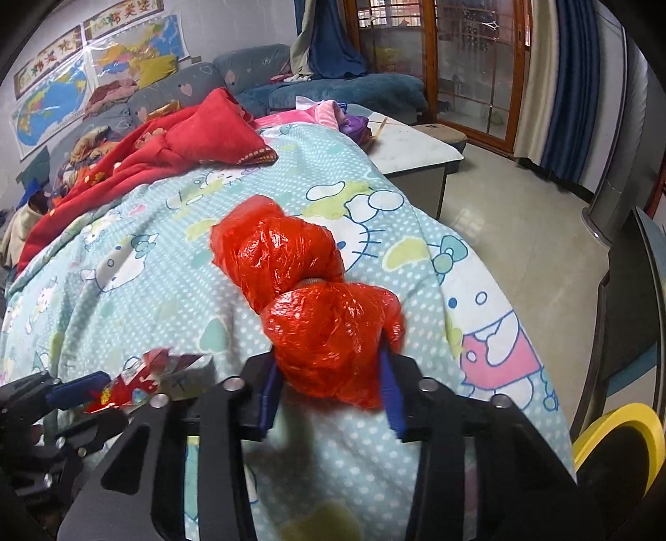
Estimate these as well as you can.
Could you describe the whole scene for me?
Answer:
A gripper reaches over a bed or similar surface covered with a cartoon-patterned sheet, where a bunched-up plastic bag sits between its jaws. Behind it are a heaped blanket, a sofa, a low table and maps on the wall. Glass-paned doors and curtains stand at the far side of the room.
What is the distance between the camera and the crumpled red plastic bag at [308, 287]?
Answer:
About 10.1 centimeters.
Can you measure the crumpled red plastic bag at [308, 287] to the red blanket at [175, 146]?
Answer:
That's roughly 36.8 centimeters.
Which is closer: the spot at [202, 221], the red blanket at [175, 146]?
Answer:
Closer: the spot at [202, 221]
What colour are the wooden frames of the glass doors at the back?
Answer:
The door frames are brown.
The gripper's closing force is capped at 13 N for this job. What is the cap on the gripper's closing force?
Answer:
The closing force is capped at 13 N.
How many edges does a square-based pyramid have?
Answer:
Eight edges
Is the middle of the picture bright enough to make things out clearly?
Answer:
Yes, the middle of the picture is well lit and easy to make out.
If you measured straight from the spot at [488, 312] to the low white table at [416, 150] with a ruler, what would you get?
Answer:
It's about 61.4 centimeters.
